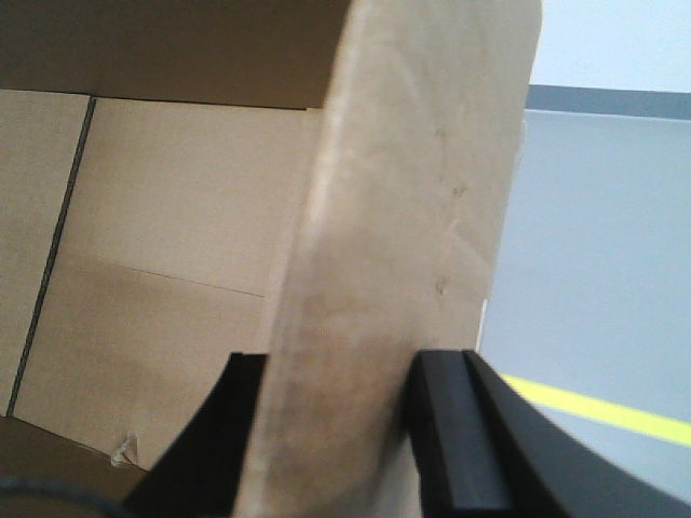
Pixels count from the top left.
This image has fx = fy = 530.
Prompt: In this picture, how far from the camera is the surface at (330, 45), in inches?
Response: Roughly 10.8 inches

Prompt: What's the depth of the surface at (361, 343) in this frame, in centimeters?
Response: Roughly 8.8 centimeters

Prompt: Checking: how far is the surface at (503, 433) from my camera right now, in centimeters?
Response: Roughly 8.1 centimeters

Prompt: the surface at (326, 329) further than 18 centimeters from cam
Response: Nope

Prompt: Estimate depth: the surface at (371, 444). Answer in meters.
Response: Roughly 0.096 meters

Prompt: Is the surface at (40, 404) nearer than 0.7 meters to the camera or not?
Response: Yep

